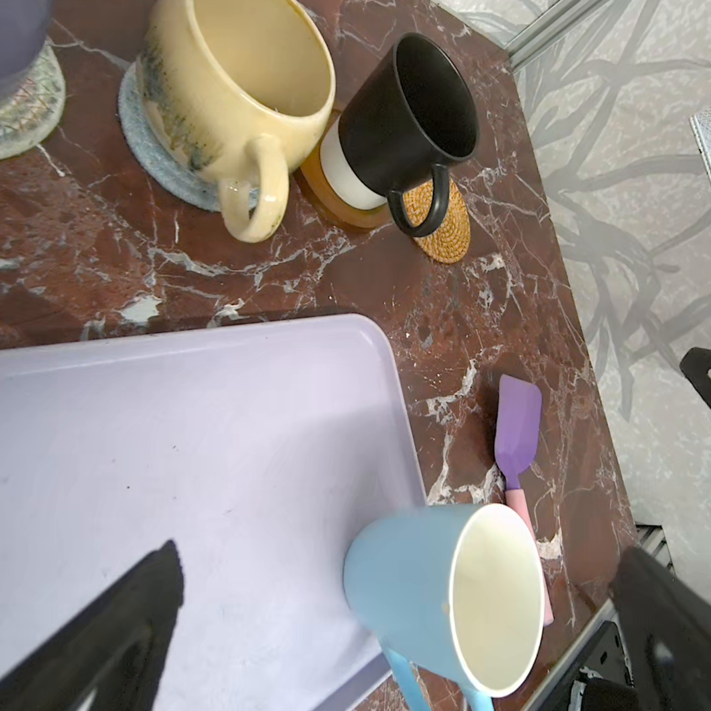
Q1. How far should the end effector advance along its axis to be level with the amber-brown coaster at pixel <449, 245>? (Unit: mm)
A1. 381 millimetres

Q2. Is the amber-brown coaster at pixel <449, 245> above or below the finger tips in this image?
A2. above

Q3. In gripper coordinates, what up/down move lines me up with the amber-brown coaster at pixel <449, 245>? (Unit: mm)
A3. 55 millimetres down

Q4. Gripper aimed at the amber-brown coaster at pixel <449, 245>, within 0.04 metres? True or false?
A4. false

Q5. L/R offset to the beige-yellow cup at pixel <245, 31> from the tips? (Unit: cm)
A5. 8.6 centimetres left

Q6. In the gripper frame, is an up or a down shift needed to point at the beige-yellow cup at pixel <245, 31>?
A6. up

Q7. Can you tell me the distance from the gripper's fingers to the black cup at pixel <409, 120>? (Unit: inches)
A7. 10.1 inches

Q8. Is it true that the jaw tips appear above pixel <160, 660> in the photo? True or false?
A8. true

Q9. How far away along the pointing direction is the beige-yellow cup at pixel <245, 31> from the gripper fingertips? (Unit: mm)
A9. 251 millimetres

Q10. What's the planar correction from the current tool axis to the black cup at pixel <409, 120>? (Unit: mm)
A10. 12 millimetres right; 66 millimetres up

